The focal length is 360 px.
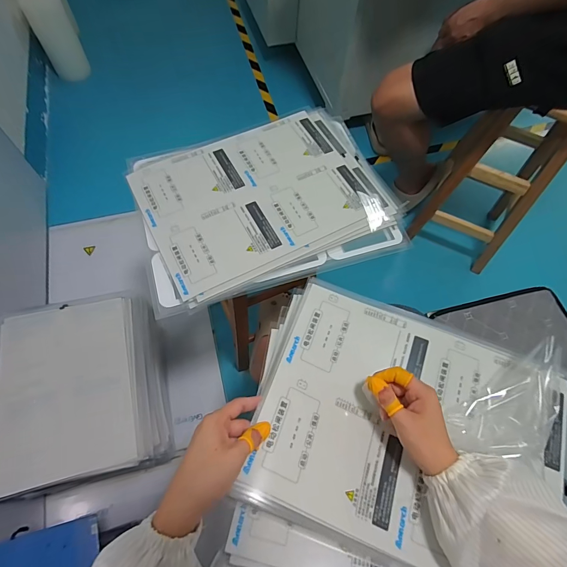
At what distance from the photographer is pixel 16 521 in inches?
32.63

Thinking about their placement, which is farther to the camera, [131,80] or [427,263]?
[131,80]

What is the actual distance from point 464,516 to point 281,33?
1.916 meters

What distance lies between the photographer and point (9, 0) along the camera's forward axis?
152.2cm

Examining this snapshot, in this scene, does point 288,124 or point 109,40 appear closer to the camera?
point 288,124

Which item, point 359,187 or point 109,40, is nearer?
point 359,187

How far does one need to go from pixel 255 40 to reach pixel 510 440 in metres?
2.083

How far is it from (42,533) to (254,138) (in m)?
0.859

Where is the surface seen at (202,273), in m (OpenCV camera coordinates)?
(-0.128, -0.015, 0.560)

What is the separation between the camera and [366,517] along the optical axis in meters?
0.391

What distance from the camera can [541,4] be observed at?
645mm

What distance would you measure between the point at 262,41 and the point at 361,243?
1.669 metres

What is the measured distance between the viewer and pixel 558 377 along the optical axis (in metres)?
0.491

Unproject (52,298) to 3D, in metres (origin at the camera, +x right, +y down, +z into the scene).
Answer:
(-0.841, 0.055, 1.295)

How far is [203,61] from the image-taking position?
2.424 metres

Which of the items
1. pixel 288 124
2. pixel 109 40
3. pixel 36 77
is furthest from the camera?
pixel 109 40

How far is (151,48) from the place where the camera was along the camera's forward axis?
7.233 ft

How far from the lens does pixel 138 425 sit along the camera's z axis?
80.3 centimetres

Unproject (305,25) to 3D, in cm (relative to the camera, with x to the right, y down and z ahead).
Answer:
(9.7, -115.8, 159.7)

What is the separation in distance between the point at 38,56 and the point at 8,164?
80.5 centimetres

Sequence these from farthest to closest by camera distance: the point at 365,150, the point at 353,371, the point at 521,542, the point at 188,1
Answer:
1. the point at 188,1
2. the point at 365,150
3. the point at 353,371
4. the point at 521,542

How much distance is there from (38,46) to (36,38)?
34mm

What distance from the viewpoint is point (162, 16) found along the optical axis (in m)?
2.162
